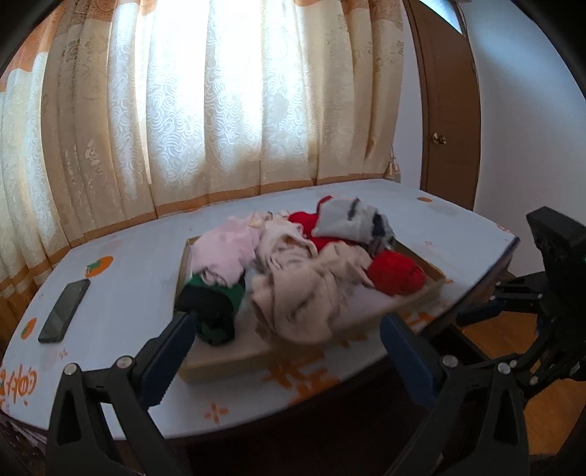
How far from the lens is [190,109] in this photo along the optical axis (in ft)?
1.452

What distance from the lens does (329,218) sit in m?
0.275

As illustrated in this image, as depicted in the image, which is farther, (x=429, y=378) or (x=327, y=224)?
(x=327, y=224)

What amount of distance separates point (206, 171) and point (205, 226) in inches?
7.25

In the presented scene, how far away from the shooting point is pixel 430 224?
0.409m

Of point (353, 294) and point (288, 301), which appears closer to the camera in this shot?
point (288, 301)

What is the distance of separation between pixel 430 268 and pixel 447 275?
0.054m

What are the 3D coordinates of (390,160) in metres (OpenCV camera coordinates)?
(0.420, -0.359, 0.786)

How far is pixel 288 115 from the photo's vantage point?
54.9 centimetres

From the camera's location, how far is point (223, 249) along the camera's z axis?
0.227 metres

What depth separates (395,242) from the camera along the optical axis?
301 mm

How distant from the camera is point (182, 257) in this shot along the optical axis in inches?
12.19

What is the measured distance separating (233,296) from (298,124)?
1.802 feet

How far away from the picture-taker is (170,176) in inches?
20.22

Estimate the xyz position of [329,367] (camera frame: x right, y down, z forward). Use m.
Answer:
(0.037, 0.102, 0.172)

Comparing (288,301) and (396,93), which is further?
(396,93)

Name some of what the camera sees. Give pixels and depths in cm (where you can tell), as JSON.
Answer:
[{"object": "dark phone", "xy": [64, 311]}, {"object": "table", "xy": [128, 293], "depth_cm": 27.5}, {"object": "brown door", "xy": [447, 121], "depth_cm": 83.8}, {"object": "drawer", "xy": [227, 361], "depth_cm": 15.6}]

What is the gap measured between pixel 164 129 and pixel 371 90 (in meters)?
0.642
